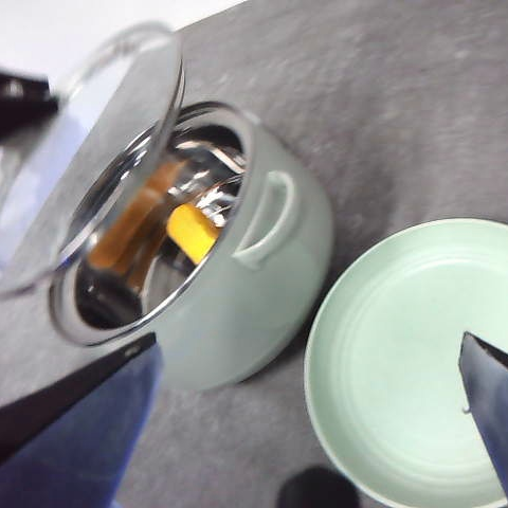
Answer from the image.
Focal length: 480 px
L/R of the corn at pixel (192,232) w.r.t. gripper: left
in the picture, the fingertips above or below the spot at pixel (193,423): above
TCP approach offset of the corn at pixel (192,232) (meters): 0.30
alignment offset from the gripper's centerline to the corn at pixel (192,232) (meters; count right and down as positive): (-0.11, 0.07)
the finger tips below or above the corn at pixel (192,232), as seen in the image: below
